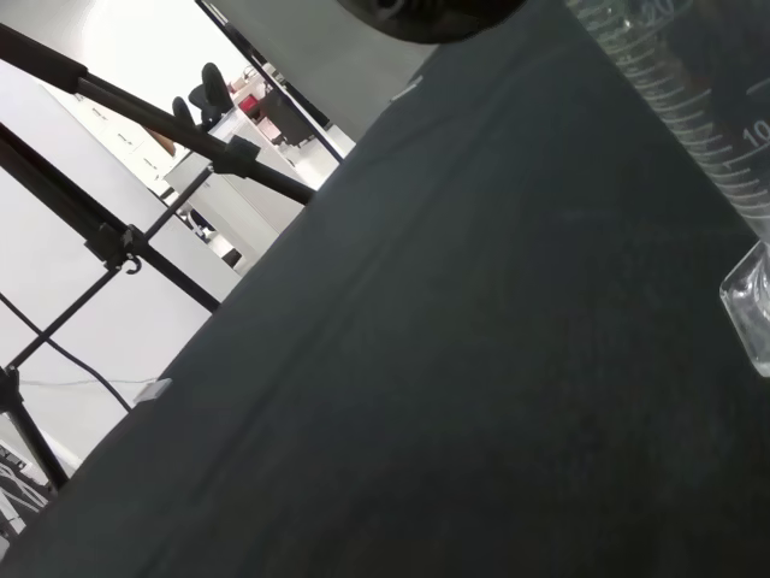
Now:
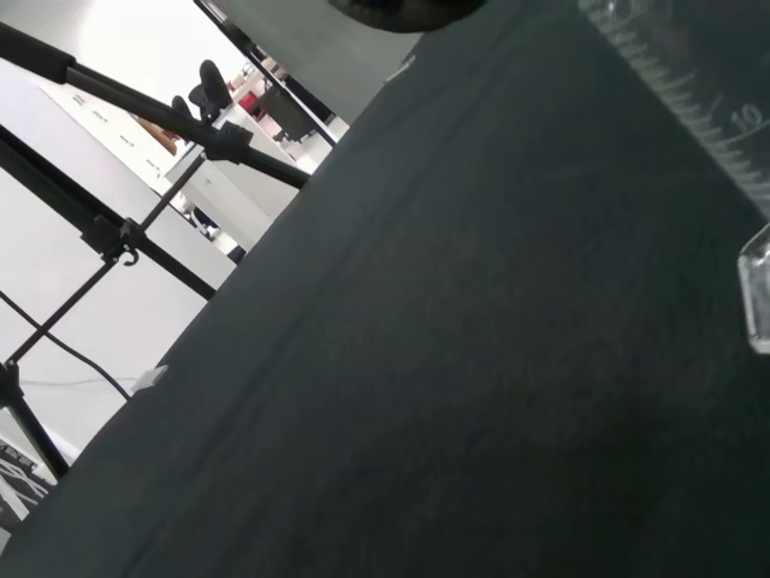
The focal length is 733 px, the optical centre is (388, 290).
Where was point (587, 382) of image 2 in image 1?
[595, 430]
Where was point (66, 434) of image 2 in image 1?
[62, 437]
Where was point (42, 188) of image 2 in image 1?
[49, 195]
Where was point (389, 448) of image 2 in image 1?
[397, 482]
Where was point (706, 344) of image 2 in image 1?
[712, 402]
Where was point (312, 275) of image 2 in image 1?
[318, 296]
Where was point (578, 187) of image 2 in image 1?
[586, 229]
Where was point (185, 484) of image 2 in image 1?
[191, 504]
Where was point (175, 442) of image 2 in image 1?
[179, 459]
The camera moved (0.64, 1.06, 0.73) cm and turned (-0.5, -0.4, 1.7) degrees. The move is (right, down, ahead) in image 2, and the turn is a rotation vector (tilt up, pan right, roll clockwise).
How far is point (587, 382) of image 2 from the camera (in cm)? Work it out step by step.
Match in image 1: (595, 430)
Lens distortion: small
With the camera's turn undone = (595, 430) rotated by (0.5, 0.4, -1.7) degrees = (604, 417)
Shift in y = 417 - 382 = 35 px
Pixels from centre = 417 - 290 = 127 px
Depth = (focal length * move down - pixels from centre * move ahead) / shift = (733 * 1.06 - 127 * 0.73) / 35 = (776.98 - 92.71) / 35 = 684.27 / 35 = 19.6 cm
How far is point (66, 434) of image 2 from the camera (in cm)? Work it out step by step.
Match in image 1: (62, 437)
Lens distortion: small
With the camera's turn undone = (62, 437) rotated by (0.5, 0.4, -1.7) degrees = (73, 439)
Shift in x = 73 - 66 = 7 px, too small to triangulate
Depth ~ 256.7 cm
